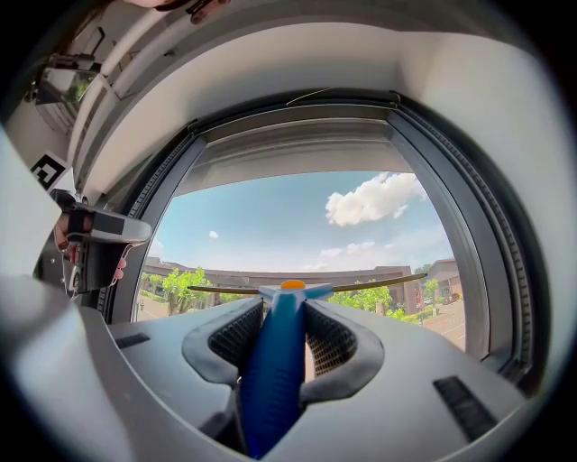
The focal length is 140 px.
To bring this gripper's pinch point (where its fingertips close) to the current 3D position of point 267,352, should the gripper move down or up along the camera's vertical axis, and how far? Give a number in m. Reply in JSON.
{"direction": "down", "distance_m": 0.022}

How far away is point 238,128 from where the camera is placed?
445mm

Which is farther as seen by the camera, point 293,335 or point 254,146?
point 254,146

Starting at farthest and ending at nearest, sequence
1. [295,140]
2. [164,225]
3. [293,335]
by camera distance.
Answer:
[295,140]
[164,225]
[293,335]

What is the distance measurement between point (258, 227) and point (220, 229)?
0.131 metres

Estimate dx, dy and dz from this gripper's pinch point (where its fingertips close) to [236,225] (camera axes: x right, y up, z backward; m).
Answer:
(-0.140, 0.077, -0.313)

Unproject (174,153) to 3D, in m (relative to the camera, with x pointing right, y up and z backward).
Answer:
(-0.378, 0.276, -0.357)

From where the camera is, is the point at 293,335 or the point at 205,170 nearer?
the point at 293,335

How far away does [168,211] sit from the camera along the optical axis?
360 mm

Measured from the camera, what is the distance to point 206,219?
0.437 m

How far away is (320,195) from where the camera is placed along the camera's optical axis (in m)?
0.391

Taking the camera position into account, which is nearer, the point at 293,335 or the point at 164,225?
the point at 293,335

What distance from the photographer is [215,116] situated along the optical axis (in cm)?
38.9

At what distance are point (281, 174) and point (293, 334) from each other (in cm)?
45.6

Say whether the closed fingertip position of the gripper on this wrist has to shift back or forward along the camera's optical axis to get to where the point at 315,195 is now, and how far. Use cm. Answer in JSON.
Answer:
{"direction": "forward", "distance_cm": 28.9}

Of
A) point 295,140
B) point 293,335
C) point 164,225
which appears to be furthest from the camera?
point 295,140

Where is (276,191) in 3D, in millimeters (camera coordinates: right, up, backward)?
(-21, 134, -432)

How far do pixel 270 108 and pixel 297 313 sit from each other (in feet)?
1.781

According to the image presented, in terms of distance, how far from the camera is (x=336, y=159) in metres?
0.413

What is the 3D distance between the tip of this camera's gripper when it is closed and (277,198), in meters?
0.357

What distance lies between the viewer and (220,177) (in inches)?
20.12

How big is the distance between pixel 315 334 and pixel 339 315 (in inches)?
1.14

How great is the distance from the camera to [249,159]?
508mm

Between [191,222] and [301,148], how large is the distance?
0.489m

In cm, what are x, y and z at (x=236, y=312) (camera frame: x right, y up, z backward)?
(-2.8, -4.8, -7.3)

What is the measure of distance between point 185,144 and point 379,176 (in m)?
0.691

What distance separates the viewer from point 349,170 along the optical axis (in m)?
0.387
